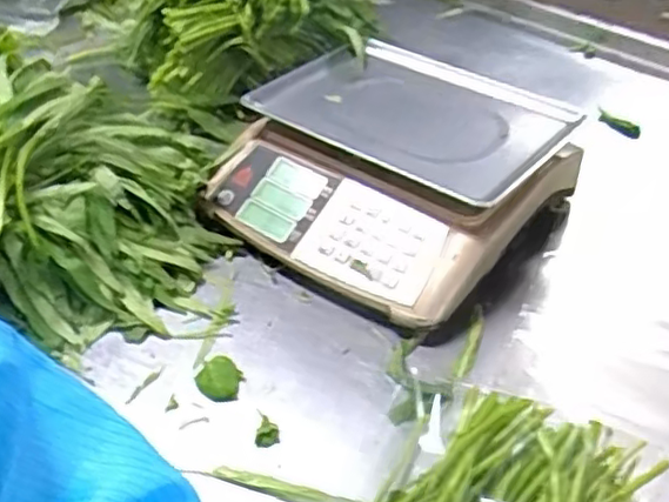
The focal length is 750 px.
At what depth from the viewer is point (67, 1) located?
143.1cm

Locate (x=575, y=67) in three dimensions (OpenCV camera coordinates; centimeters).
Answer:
(42.7, -32.5, 133.4)

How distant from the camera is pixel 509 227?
0.808m

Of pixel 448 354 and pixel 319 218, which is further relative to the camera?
pixel 319 218

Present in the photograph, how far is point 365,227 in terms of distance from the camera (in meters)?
0.791

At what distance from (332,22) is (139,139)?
0.349 metres

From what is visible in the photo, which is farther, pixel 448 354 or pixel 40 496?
pixel 448 354

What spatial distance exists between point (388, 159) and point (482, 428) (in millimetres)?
317

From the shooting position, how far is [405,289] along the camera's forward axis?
0.734 meters

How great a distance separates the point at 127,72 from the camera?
1202mm

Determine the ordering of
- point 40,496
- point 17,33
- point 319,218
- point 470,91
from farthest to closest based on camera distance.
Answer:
point 17,33, point 470,91, point 319,218, point 40,496

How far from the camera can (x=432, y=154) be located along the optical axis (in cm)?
81.3

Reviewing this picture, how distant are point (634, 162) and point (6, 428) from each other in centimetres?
100.2

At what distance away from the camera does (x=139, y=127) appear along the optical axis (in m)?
0.871

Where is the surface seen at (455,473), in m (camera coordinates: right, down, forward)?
(0.090, 0.166, 0.556)

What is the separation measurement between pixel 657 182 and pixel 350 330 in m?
0.571

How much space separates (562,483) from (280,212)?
416mm

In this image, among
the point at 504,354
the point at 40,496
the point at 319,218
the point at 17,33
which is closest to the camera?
the point at 40,496

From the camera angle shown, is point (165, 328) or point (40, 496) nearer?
point (40, 496)

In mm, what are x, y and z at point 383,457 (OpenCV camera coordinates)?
(42, 174, 630)

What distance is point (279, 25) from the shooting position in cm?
103.8

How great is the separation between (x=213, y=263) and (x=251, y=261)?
41 millimetres

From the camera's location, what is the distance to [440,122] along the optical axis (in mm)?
876
